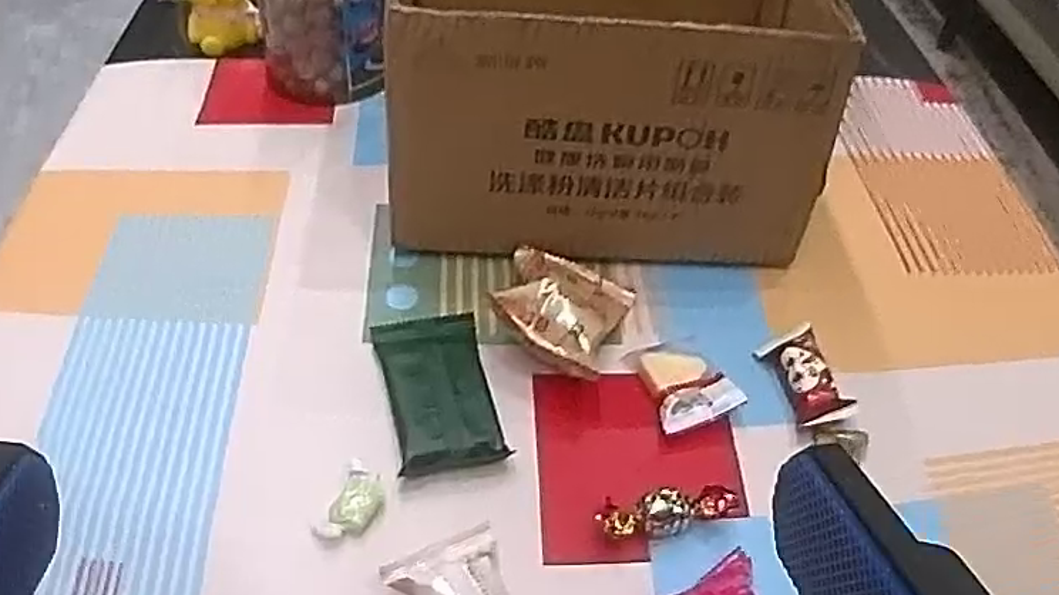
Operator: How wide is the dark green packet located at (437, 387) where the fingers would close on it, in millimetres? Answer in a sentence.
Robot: The dark green packet located at (437, 387) is approximately 46 millimetres in width.
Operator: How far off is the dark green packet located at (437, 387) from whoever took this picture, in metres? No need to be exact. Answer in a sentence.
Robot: The z-distance from the camera to the dark green packet located at (437, 387) is 0.41 metres.
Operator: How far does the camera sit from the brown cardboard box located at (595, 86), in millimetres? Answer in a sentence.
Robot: The distance from the camera to the brown cardboard box located at (595, 86) is 405 millimetres.
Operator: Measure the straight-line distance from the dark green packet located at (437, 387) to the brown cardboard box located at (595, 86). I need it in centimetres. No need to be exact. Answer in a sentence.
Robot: The distance from the dark green packet located at (437, 387) to the brown cardboard box located at (595, 86) is 16 centimetres.
